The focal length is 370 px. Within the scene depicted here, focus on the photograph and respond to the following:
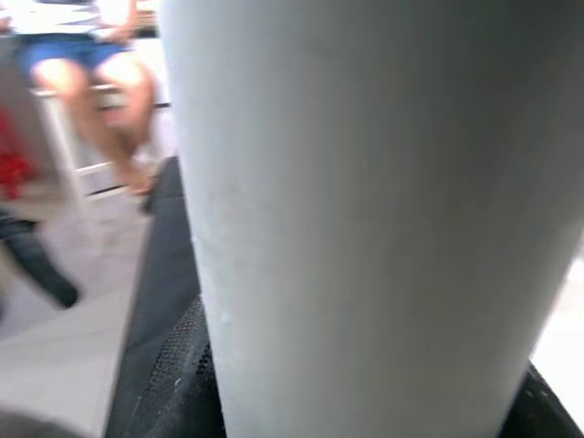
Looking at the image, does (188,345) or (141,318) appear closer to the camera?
(188,345)

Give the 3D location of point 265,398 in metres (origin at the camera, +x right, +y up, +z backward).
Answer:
(-0.005, -0.031, -0.061)

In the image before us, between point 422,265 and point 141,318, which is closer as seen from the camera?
point 422,265

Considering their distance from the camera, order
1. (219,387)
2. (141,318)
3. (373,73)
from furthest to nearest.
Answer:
(141,318) → (219,387) → (373,73)

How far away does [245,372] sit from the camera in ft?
0.198

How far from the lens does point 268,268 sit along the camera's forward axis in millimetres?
51

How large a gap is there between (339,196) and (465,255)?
0.062ft

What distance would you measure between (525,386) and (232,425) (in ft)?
0.174

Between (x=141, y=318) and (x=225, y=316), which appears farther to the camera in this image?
(x=141, y=318)

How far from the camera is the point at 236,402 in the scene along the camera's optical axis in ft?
0.208

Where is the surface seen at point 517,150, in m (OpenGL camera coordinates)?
(0.027, 0.008, -0.043)

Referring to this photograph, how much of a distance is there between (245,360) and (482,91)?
52mm

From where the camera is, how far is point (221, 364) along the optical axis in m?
0.063

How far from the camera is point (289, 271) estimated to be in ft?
0.164

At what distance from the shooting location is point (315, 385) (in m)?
0.057

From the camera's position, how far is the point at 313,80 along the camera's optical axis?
0.041 metres

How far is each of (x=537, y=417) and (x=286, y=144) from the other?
6.3 cm

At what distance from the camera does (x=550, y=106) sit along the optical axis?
0.042 m

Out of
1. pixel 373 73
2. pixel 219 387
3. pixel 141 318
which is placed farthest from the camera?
pixel 141 318

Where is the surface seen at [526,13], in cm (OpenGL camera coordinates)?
(2.4, 2.1, -3.7)

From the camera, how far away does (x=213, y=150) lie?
50 millimetres

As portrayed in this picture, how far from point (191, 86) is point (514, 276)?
0.052m
